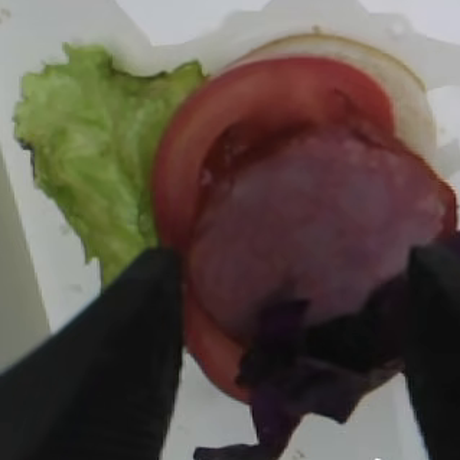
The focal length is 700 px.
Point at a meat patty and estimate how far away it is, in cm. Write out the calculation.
Pixel: (322, 219)
Opposite edges: (199, 301), (423, 162)
Size in the image = √((423 - 199)² + (301 - 162)²) = 264 px
Physical size ≈ 6.2 cm
Depth = focal length · physical size / size in the image = 700 · 6.2 / 264 = 16.4 cm
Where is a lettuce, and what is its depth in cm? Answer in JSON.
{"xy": [91, 121], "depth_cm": 18.9}
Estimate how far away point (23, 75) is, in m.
0.189
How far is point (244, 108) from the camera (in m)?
0.164
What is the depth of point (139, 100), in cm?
17.6
